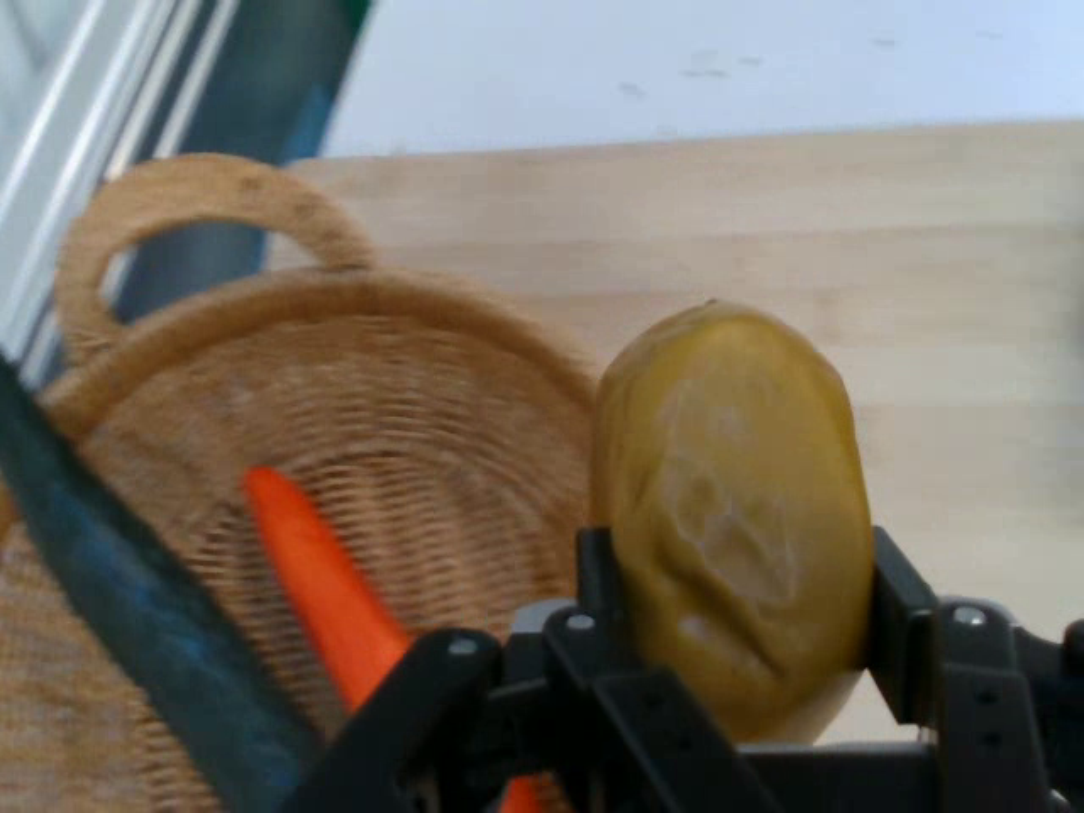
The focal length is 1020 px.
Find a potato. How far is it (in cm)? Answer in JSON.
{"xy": [732, 508], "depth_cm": 16.0}
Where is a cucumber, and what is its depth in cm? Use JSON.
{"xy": [144, 619], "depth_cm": 32.1}
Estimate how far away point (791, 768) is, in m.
0.110
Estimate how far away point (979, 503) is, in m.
0.366
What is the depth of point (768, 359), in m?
0.172
